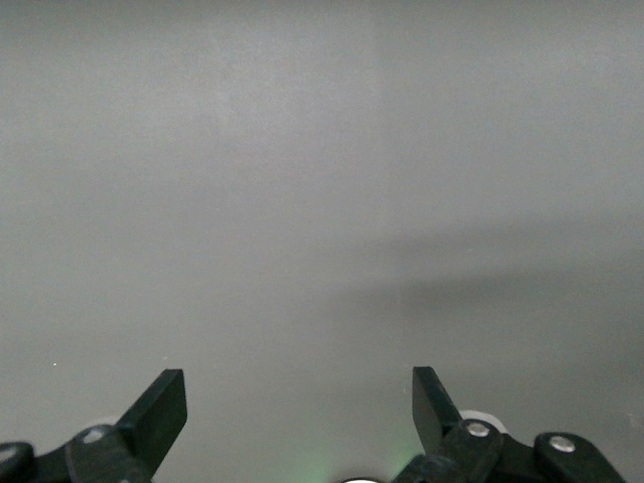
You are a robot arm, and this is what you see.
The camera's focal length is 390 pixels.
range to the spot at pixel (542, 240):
55.6 centimeters.
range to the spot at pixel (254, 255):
57.8 centimeters.
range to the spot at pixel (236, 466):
67.0 centimeters.
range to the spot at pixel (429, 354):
60.6 centimeters.
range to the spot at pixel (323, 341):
60.7 centimeters.
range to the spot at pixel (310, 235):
56.8 centimeters.
